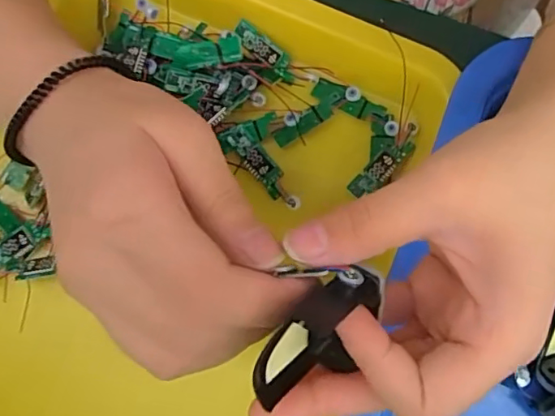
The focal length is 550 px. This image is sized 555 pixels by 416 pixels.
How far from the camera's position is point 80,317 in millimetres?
296

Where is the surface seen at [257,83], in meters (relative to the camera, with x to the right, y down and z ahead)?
(-0.010, -0.068, 0.295)

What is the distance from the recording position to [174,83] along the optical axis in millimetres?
284

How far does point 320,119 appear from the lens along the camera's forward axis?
292mm

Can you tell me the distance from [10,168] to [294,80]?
0.16 metres

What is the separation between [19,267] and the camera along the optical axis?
29.0 centimetres

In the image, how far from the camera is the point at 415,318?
0.19 m

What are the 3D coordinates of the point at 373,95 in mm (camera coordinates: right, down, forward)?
(53, -61, 291)

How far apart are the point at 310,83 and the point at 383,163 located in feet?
0.20

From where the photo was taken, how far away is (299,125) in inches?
11.61

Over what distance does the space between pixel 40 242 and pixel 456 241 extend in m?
0.22

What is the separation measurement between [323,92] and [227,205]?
148mm

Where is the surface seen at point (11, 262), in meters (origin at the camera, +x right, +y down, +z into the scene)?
(-0.135, 0.027, 0.292)

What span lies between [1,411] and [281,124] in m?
0.20

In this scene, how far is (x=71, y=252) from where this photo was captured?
0.17 m

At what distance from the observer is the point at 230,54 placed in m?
0.29

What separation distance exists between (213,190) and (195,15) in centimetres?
16.4

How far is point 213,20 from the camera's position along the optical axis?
0.984 feet
